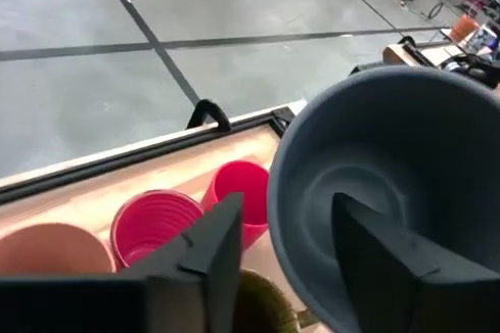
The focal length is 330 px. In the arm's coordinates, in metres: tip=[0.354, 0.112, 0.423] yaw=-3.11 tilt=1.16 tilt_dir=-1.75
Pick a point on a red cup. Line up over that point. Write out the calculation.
Red cup: at (253, 183)
Going straight down, the gripper lands: below the image
Error right in the image ≈ 0.076 m
Error up in the image ≈ 0.194 m
Image right, in the arm's axes = (cos(yaw), sin(yaw)) = (cos(-3.11), sin(-3.11)) = (-1.000, -0.032)
Image up, in the arm's axes = (-sin(yaw), cos(yaw)) = (0.032, -1.000)
Move = error right * image right + error up * image up = 0.076 * (-1.000, -0.032) + 0.194 * (0.032, -1.000) = (-0.070, -0.196) m
Target = tip + move = (0.354, 0.112) + (-0.070, -0.196) = (0.284, -0.084) m
Distance to move = sqrt((-0.070)^2 + (-0.196)^2) = 0.208 m
Already lined up (within 0.02 m)? 0.208 >= 0.02, so no
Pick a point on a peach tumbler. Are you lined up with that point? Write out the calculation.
Peach tumbler: at (36, 251)
Going straight down, the gripper lands: below the image
Error right in the image ≈ -0.106 m
Error up in the image ≈ 0.052 m
Image right, in the arm's axes = (cos(yaw), sin(yaw)) = (cos(-3.11), sin(-3.11)) = (-1.000, -0.032)
Image up, in the arm's axes = (-sin(yaw), cos(yaw)) = (0.032, -1.000)
Move = error right * image right + error up * image up = -0.106 * (-1.000, -0.032) + 0.052 * (0.032, -1.000) = (0.108, -0.049) m
Target = tip + move = (0.354, 0.112) + (0.108, -0.049) = (0.462, 0.063) m
Distance to move = sqrt(0.108^2 + (-0.049)^2) = 0.119 m
Lined up (within 0.02 m)? 0.119 >= 0.02, so no
